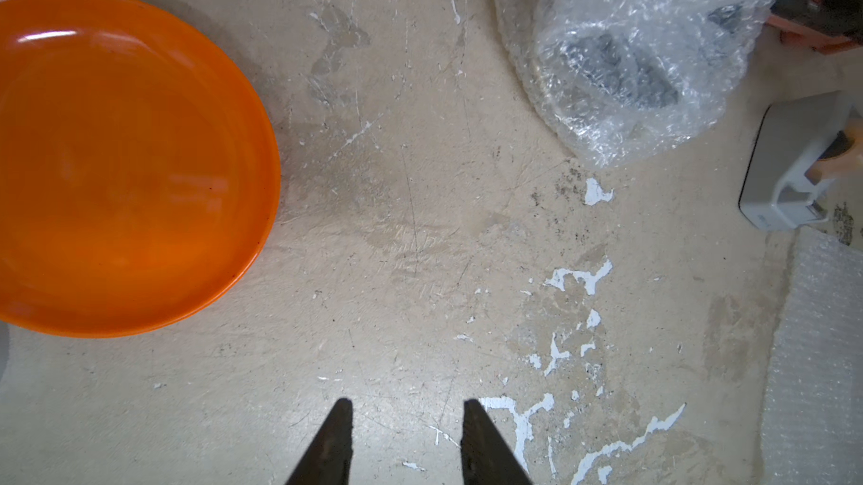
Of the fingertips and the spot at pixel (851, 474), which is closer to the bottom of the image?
The spot at pixel (851, 474)

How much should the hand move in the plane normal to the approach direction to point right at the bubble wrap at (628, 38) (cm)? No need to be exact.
13cm to the right, 10cm up

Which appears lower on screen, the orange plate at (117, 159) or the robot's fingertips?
The robot's fingertips

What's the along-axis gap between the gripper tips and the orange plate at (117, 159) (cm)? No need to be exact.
About 9cm

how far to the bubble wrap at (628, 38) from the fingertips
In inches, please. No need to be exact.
About 9in

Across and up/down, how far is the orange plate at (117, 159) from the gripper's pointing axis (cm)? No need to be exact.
14cm to the left, 5cm up

